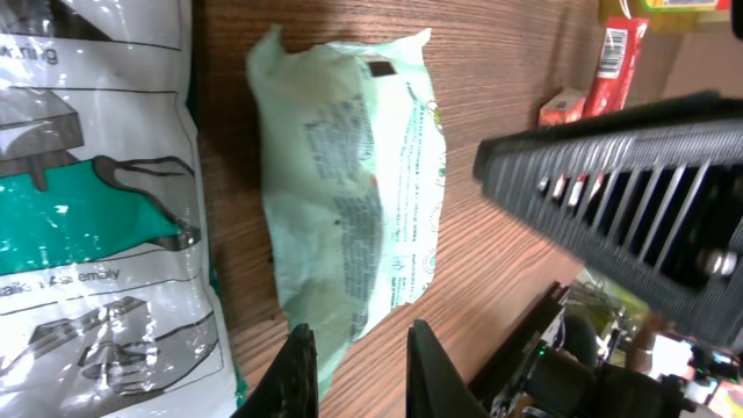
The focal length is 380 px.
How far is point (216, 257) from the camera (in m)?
0.125
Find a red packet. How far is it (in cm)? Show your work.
Location: (625, 29)
Edge pixels: (600, 63), (633, 73)
Size in the image = sqrt((633 - 600)^2 + (73 - 63)^2) = 34 px
True size ≈ 2.4 cm
Depth = focal length * true size / size in the image = 380 * 2.4 / 34 = 26.8 cm
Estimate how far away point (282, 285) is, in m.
0.130
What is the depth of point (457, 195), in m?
0.234
